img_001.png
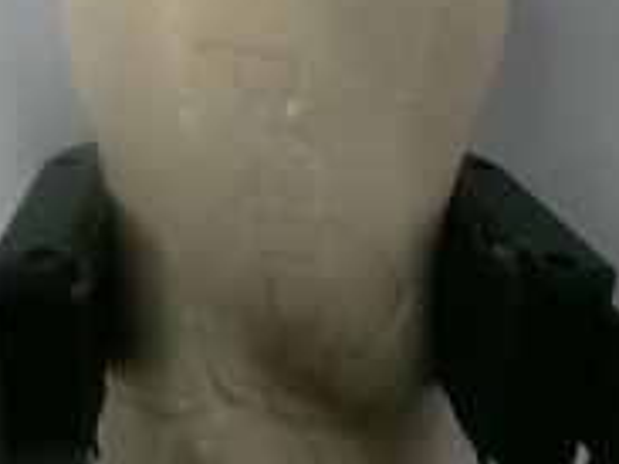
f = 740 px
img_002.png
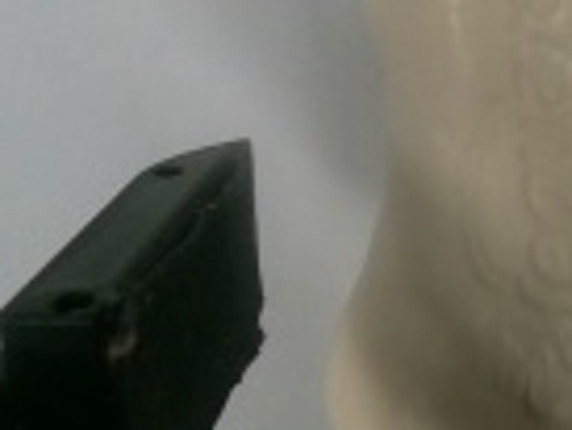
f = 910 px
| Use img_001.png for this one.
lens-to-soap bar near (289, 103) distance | 6.4cm |
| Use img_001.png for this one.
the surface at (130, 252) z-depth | 7.2cm |
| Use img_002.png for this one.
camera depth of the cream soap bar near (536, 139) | 10.4cm |
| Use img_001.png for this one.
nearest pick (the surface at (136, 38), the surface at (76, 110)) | The surface at (136, 38) |
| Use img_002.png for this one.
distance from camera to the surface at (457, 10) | 10.5cm |
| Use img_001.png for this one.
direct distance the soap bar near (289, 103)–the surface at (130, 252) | 2.3cm |
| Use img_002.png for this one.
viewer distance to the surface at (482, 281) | 11.1cm |
